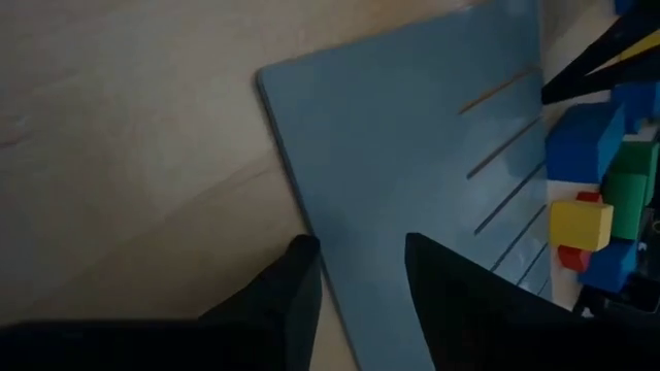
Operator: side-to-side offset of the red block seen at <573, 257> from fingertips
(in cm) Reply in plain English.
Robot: With respect to the gripper tips, the lateral displacement of the red block seen at <573, 257> is 18.3 cm to the right.
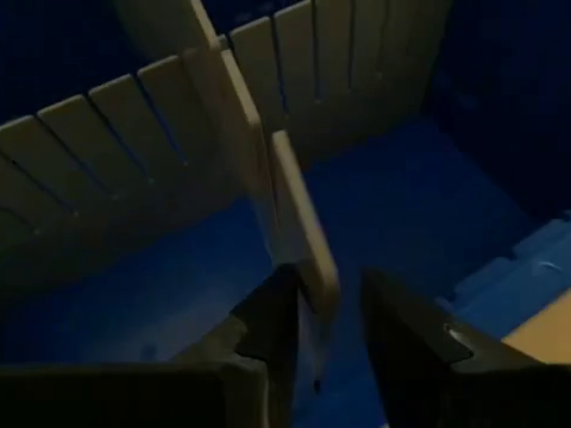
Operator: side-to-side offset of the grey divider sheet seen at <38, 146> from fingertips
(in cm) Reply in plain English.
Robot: With respect to the gripper tips, the lateral displacement of the grey divider sheet seen at <38, 146> is 11.8 cm to the left.
